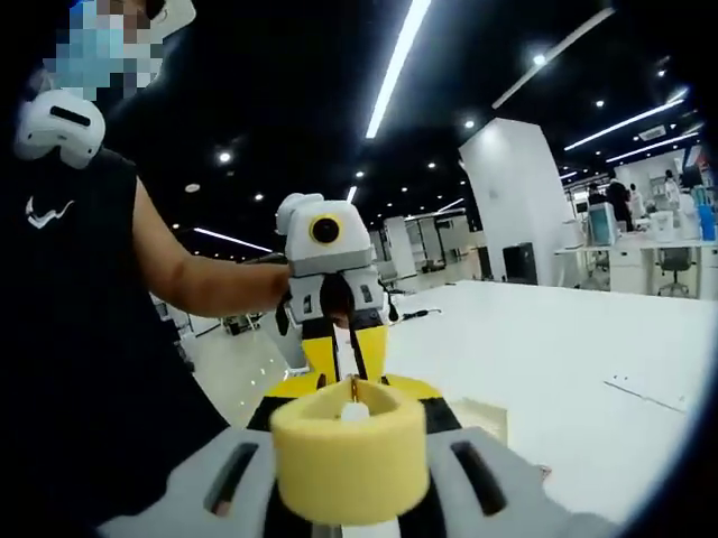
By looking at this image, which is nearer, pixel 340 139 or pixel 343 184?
pixel 340 139

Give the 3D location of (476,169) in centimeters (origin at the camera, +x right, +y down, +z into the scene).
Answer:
(181.3, -152.9, 297.0)

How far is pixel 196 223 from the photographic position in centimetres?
397.9

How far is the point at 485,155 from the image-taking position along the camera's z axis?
2674 millimetres

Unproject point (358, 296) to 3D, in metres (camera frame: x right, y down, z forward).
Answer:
(0.003, 0.020, 0.196)

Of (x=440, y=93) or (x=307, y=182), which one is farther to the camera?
(x=307, y=182)

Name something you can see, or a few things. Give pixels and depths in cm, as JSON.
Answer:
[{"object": "forearm", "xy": [213, 286], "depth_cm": 30.5}]

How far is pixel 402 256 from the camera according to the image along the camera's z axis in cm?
579.1

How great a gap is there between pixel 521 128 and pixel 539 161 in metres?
0.53

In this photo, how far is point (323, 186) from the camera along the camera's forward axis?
4.19 meters

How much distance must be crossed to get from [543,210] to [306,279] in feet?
10.61

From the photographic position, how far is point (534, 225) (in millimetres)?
2193

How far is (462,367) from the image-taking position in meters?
0.60

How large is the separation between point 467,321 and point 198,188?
382.0 centimetres

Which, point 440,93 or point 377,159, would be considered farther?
point 377,159

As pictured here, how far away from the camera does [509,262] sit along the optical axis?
247.8 cm

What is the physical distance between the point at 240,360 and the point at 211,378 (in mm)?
733

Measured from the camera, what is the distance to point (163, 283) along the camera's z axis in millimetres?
285
